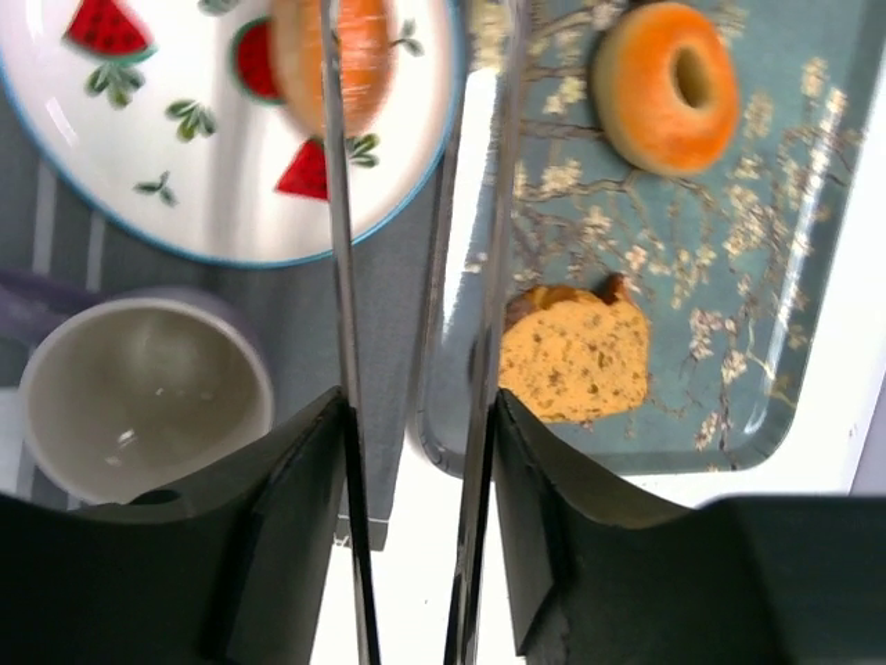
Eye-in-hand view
If the image were mistakenly rotated 180 degrees, which side of centre would the round bun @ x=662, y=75 land on, left or right?
(1) left (2) right
Answer: (1)
Seen from the wrist camera, if the gripper carried a box over to the round bun, which way would the gripper move, left or right?
(1) right (2) left
Answer: (1)
